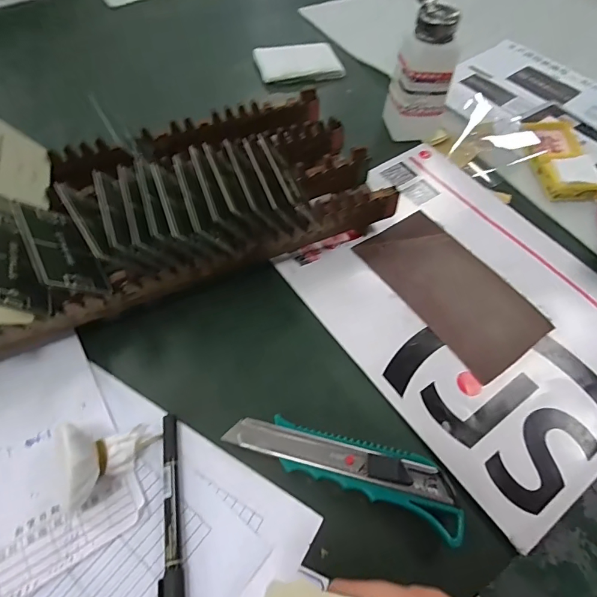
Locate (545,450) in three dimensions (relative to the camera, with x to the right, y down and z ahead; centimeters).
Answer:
(17.5, 10.7, 29.5)

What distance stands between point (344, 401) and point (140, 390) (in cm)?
15.4

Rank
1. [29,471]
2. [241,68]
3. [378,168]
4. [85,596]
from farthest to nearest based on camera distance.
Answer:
[241,68], [378,168], [29,471], [85,596]

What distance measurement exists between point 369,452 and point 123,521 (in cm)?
16.4

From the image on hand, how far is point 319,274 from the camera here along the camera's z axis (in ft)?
1.227

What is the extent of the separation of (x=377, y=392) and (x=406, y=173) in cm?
25.3

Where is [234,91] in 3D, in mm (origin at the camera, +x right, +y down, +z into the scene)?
(-81, -261, 524)

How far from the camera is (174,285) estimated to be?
331 millimetres

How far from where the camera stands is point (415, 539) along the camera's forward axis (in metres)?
0.270

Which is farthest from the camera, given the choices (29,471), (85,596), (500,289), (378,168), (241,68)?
(241,68)

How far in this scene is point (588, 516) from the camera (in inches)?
36.68

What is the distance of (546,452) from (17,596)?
0.349 metres

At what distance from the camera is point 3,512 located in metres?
0.264

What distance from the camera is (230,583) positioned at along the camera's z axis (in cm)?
25.2

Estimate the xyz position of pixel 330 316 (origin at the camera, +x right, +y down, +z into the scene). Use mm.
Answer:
(27, 16, 354)

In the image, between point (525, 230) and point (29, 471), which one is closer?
point (29, 471)

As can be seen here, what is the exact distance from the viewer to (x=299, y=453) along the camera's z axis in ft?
0.926

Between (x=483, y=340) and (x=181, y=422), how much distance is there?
24.4 cm

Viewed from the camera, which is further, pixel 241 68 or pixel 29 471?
pixel 241 68

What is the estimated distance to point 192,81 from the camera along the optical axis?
0.533m

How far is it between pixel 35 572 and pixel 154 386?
0.417 feet

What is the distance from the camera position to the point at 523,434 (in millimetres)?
301

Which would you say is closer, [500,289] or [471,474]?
[471,474]
